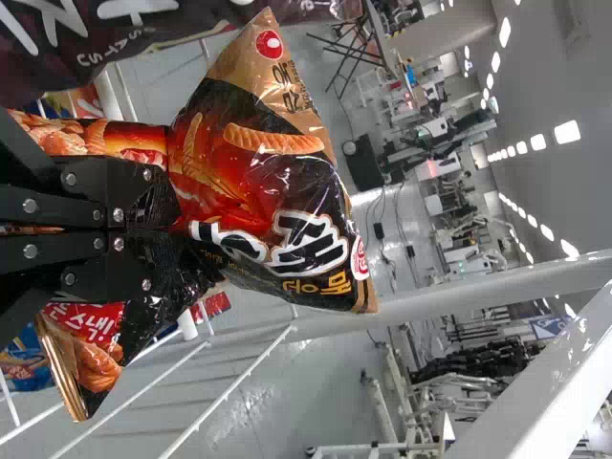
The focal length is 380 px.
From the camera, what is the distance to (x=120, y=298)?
0.14 m

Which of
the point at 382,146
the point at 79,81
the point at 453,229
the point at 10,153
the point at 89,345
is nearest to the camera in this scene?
the point at 10,153

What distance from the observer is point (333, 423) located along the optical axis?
2388 mm

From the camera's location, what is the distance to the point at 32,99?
235mm

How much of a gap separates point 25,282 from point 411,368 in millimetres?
4334

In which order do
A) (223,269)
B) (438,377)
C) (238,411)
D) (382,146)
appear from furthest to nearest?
(382,146) > (438,377) > (238,411) > (223,269)

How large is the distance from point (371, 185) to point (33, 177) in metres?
4.08

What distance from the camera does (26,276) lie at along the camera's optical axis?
10.7cm

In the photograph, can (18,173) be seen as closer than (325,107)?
Yes

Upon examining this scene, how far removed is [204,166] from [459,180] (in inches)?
249.70

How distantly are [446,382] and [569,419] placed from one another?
3.97 m

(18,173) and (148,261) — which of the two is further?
(148,261)

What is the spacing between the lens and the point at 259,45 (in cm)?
17.9

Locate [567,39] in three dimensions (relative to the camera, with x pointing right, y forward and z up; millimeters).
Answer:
(2712, 3938, 1985)

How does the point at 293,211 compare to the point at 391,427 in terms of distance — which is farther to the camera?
the point at 391,427

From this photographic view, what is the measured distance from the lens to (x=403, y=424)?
10.762 ft

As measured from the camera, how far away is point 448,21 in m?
5.63

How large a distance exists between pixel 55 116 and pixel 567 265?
338 mm

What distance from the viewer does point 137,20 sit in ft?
0.67

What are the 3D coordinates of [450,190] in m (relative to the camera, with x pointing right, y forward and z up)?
(2.252, 6.030, 0.587)

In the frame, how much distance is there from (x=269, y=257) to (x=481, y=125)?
152.15 inches

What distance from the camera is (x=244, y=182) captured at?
178mm

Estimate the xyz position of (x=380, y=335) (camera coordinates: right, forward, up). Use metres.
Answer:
(0.633, 3.414, -0.981)
